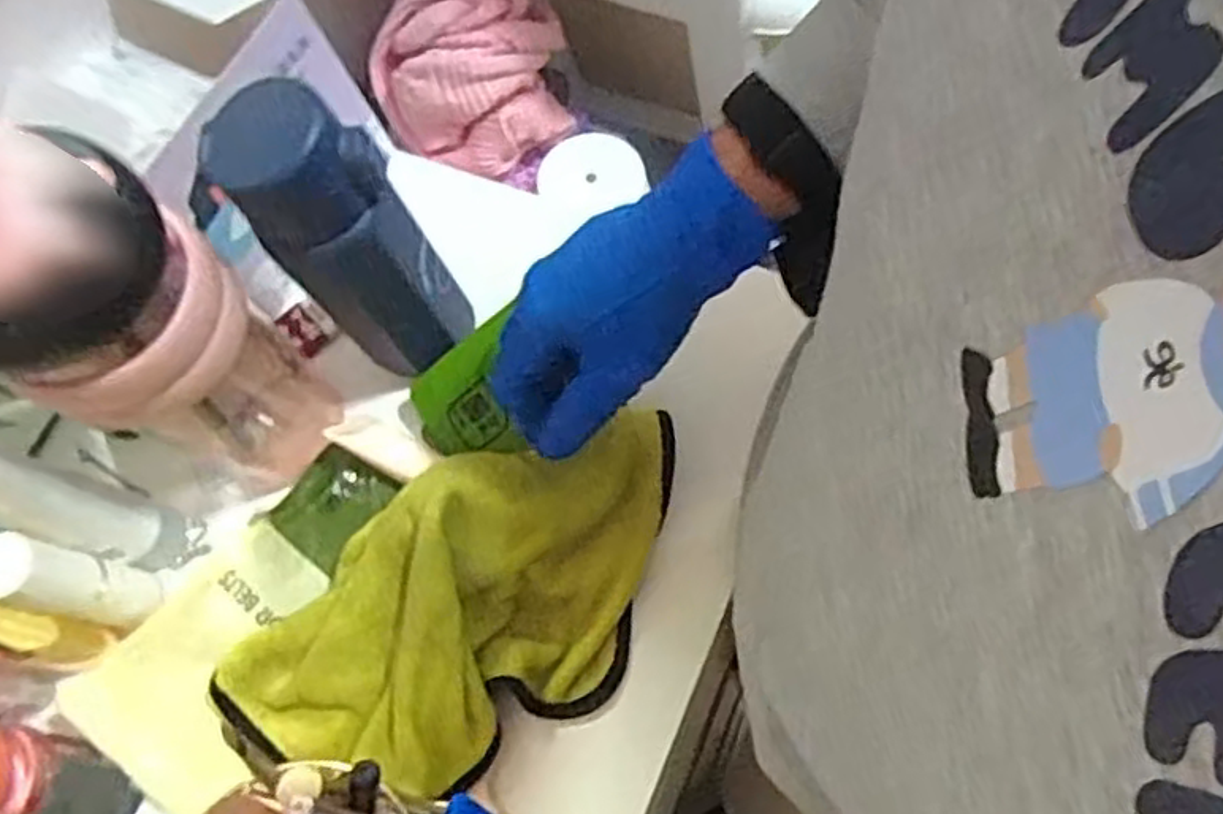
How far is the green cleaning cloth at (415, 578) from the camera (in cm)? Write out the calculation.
Endpoints: (229, 742), (673, 469)
Real size ≈ 25.9 cm
Size in the image = sqrt((673 - 229)^2 + (742 - 469)^2) = 521 px
Focal length ≈ 920 px
Depth = focal length * real size / size in the image = 920 * 25.9 / 521 = 45.7 cm
